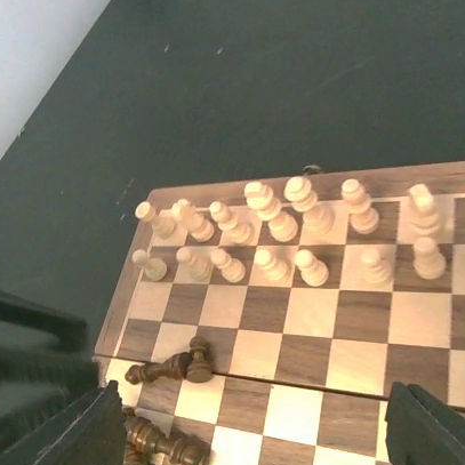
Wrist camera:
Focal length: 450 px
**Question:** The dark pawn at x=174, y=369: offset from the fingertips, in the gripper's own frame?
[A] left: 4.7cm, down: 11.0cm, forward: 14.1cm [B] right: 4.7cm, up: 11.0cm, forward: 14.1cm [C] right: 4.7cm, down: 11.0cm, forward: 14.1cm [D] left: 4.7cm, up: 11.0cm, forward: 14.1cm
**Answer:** A

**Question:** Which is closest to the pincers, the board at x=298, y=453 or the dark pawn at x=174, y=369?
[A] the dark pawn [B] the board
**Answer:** B

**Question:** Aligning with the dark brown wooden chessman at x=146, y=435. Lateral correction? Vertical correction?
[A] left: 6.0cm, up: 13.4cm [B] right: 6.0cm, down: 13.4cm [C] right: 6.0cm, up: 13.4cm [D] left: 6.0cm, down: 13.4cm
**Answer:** D

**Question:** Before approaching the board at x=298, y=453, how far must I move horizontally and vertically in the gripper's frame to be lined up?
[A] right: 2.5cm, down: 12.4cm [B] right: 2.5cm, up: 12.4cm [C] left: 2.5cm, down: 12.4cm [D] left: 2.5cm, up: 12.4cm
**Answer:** A

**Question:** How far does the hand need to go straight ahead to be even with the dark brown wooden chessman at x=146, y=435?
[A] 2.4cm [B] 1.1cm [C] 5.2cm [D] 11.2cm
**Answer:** D

